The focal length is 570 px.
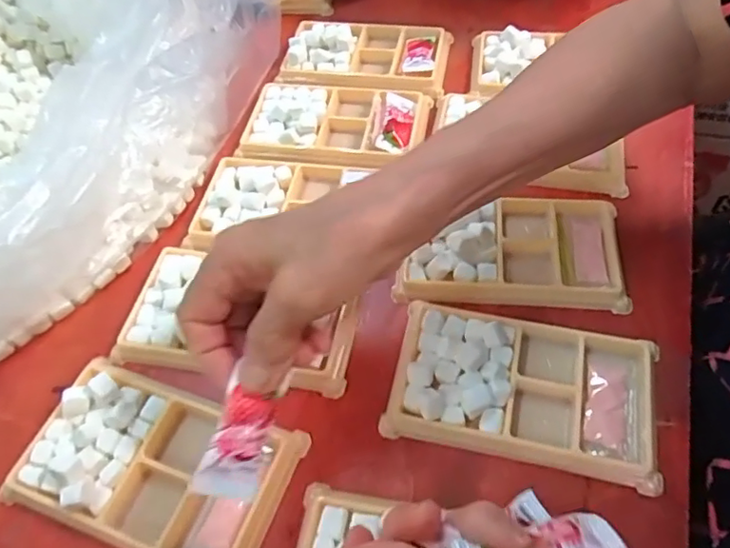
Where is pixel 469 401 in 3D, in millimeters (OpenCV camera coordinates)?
(54, 64, 291)

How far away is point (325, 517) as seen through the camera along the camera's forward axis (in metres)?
0.28

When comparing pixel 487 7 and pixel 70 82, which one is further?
pixel 487 7

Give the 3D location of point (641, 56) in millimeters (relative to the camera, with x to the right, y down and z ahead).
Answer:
(142, -111, 275)

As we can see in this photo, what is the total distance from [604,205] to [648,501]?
0.584 ft

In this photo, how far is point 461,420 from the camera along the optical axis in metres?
0.30

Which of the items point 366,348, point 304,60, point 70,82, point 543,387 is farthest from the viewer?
point 304,60

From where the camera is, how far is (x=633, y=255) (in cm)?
34.4

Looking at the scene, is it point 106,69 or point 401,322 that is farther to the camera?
point 106,69

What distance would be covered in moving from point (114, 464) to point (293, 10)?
0.42m

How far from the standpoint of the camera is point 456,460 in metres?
0.29

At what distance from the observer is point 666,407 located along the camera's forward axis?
29.5 cm

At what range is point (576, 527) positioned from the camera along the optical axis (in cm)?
20.6

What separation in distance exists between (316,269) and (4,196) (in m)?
0.20

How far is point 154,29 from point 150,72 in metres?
0.06

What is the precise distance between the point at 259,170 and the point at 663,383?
0.29 meters

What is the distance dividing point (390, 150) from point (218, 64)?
0.15 m

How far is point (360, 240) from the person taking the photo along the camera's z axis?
0.782 feet

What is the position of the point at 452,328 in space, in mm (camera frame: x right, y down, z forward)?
(50, 30, 320)

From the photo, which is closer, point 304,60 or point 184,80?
point 184,80

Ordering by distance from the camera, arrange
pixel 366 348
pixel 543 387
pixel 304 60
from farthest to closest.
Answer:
pixel 304 60 > pixel 366 348 > pixel 543 387

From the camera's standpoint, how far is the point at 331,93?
442mm

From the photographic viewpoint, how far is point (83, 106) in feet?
1.20
